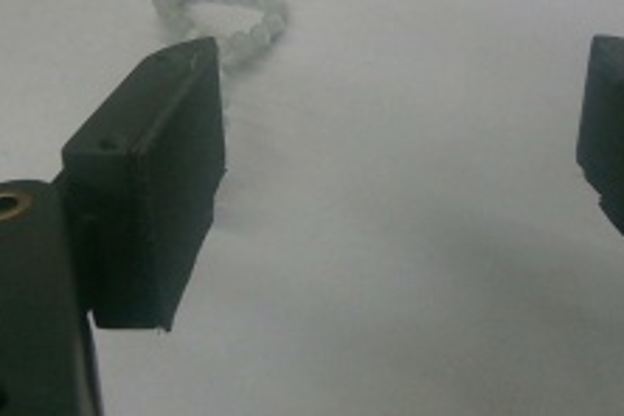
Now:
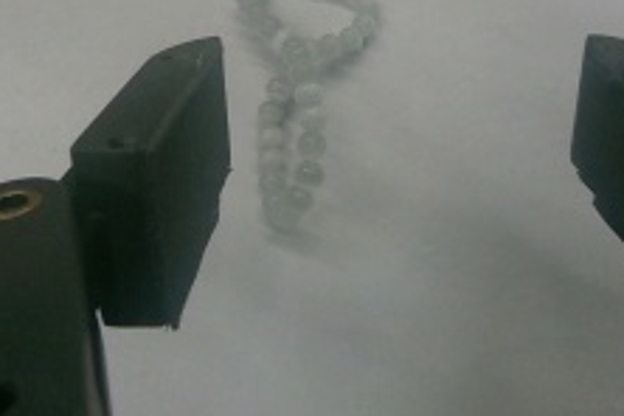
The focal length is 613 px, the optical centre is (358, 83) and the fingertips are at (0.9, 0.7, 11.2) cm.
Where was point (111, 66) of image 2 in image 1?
[42, 75]
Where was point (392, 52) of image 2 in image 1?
[301, 46]
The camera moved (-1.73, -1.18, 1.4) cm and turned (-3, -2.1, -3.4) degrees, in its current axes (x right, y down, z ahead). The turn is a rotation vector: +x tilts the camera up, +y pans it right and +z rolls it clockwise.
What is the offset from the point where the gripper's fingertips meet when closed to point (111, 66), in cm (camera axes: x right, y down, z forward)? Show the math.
In image 1: (42, 75)
Lens distortion: small
Without the rotation = (42, 75) rotated by (3, 2.1, 3.4) degrees = (71, 25)
Parallax in y = 25 − 66 = -41 px
Pixels from centre = 25 − 83 = -58 px
Depth = (focal length × move down − pixels from centre × move ahead) ÷ parallax = (613 × (-1.18) − (-58) × 1.4) ÷ (-41) = (-723.34 − (-81.2)) ÷ (-41) = -642.14 ÷ (-41) = 15.7 cm
Right of the camera = (x − centre x) × depth ÷ focal length = (111 − 358) × 15.7 ÷ 613 = -6.3 cm
Down from the camera = (y − centre y) × depth ÷ focal length = (66 − 83) × 15.7 ÷ 613 = -0.4 cm
From the fingertips = (right, down, depth) − fingertips = (-6.3, -0.4, 15.7) − (0.9, 0.7, 11.2) = (-7.2, -1.1, 4.5) cm
Between the fingers? no
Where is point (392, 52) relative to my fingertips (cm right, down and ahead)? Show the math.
In image 1: (301, 46)
Lens distortion: small
Without the rotation = (301, 46) rotated by (3, 2.1, 3.4) degrees = (327, 11)
Parallax in x = 327 − 392 = -65 px
Pixels from centre = 327 − 358 = -31 px
Depth = (focal length × move right − pixels from centre × move ahead) ÷ parallax = (613 × (-1.73) − (-31) × 1.4) ÷ (-65) = (-1060.49 − (-43.4)) ÷ (-65) = -1017.09 ÷ (-65) = 15.6 cm
Right of the camera = (x − centre x) × depth ÷ focal length = (392 − 358) × 15.6 ÷ 613 = 0.9 cm
Down from the camera = (y − centre y) × depth ÷ focal length = (52 − 83) × 15.6 ÷ 613 = -0.8 cm
From the fingertips = (right, down, depth) − fingertips = (0.9, -0.8, 15.6) − (0.9, 0.7, 11.2) = (0.0, -1.5, 4.4) cm
Between the fingers? no
